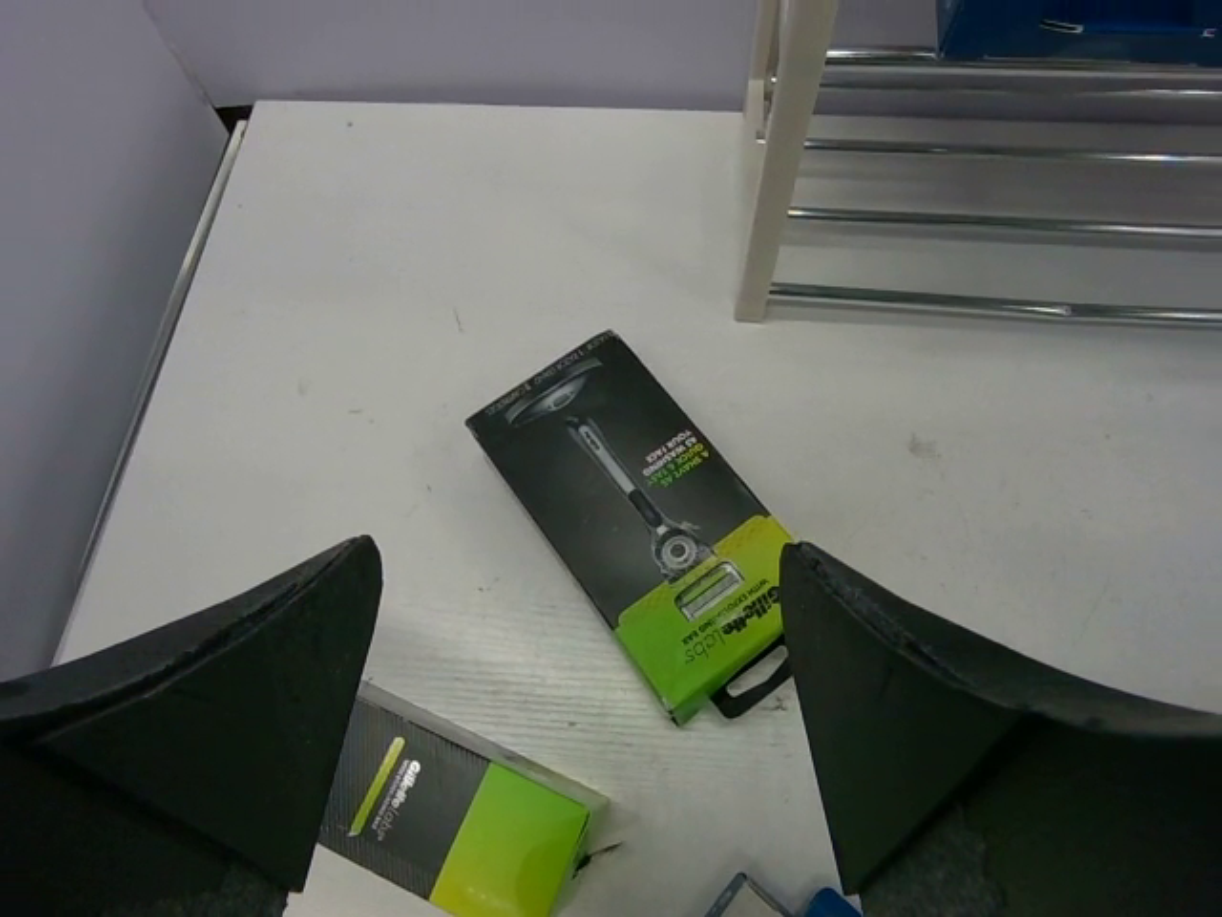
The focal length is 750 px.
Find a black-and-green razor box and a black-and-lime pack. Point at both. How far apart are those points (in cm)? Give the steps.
Black-and-green razor box: at (440, 810), depth: about 28.7 cm
Black-and-lime pack: at (663, 535), depth: about 36.9 cm
Difference across the image: about 13.5 cm
Depth difference = 36.9 - 28.7 = 8.2 cm
Straight-line distance = sqrt(difference across the image^2 + depth difference^2) = sqrt(13.5^2 + 8.2^2) = 15.8 cm
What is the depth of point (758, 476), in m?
0.434
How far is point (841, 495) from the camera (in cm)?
42.7
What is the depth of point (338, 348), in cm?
48.4
